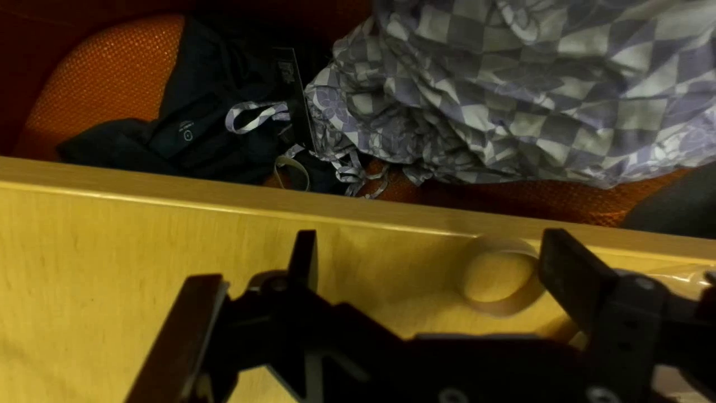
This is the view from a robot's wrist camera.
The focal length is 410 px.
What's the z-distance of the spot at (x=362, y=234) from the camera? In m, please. approx. 0.187 m
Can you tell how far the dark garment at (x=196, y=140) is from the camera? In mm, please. approx. 421 mm
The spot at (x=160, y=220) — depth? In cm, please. approx. 17.9 cm
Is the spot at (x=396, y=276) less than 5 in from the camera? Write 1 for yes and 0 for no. 0
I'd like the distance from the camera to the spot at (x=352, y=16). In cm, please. approx. 32.8 cm
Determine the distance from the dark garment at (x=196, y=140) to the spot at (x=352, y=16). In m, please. approx. 0.204 m
